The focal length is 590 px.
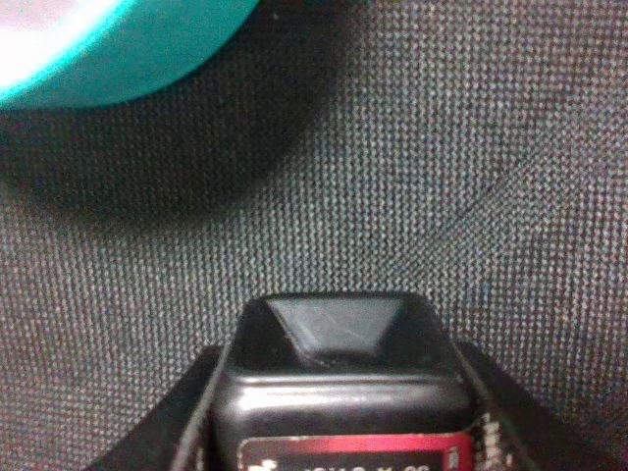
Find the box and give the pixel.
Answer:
[339, 358]

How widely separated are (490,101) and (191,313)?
0.085m

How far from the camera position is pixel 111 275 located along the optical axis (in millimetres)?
146

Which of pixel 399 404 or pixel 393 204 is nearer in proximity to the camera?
pixel 399 404

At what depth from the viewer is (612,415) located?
0.321ft

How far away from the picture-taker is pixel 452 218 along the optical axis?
5.37 inches

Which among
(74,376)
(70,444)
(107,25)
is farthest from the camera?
(74,376)

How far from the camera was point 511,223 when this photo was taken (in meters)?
0.135

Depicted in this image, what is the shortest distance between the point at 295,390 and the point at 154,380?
0.250 ft

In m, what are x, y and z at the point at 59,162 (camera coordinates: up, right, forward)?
(0.018, -0.060, 0.141)

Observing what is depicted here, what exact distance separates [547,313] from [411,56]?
67 mm

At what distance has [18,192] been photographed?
143mm

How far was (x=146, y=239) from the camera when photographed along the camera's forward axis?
143mm

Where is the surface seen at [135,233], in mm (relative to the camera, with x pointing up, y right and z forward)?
(2, -42, 143)

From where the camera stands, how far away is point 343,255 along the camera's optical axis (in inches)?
5.51

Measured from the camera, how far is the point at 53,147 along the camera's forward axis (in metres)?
0.141

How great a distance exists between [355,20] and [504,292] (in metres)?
0.070
